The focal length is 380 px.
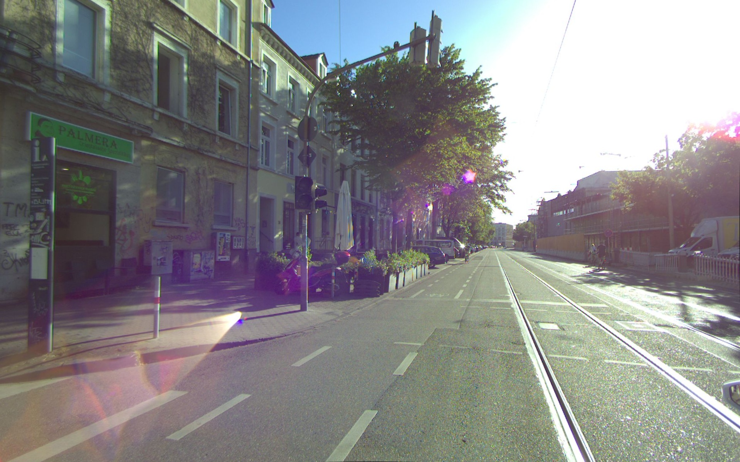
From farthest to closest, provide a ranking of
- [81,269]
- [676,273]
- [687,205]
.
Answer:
1. [687,205]
2. [676,273]
3. [81,269]

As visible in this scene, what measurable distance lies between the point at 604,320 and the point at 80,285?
1155cm

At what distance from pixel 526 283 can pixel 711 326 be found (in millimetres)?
7641

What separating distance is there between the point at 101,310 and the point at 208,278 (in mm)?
5479

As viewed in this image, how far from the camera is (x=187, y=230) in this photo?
42.2 ft

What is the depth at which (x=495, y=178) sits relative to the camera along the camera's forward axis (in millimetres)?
45027

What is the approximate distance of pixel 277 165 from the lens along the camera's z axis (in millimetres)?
18459

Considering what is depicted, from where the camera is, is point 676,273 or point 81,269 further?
point 676,273

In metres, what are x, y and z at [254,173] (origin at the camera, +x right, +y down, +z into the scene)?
(-5.10, -2.51, 16.36)

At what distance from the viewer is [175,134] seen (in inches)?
486

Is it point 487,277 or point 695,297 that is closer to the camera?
point 695,297

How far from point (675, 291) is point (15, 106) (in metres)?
18.9

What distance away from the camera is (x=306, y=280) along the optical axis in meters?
10.9

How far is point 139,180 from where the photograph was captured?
36.3 ft

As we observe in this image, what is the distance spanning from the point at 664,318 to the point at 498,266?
1684cm

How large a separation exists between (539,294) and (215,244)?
1116cm

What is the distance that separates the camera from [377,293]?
470 inches

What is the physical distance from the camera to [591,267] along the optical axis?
24778mm

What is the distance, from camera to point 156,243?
440 inches

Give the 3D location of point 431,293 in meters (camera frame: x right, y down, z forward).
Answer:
(1.93, 1.86, 12.35)

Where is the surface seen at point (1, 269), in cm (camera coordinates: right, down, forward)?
(-771, 71, 789)

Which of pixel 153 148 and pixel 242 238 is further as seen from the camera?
pixel 242 238

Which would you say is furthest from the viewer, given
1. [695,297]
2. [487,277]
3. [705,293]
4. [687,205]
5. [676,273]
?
[687,205]
